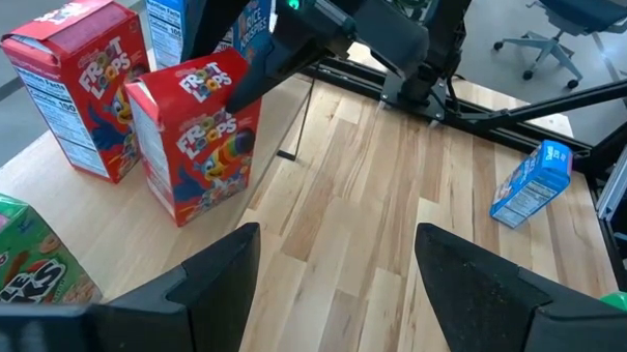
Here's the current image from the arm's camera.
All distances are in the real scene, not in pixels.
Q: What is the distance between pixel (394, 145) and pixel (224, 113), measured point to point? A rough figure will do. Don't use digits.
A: Forty-four centimetres.
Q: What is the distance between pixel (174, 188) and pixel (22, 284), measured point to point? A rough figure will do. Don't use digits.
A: Nine centimetres.
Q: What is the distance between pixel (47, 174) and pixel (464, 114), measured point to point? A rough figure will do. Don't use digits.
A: Sixty-six centimetres.
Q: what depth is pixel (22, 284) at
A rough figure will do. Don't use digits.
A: Fifteen centimetres.
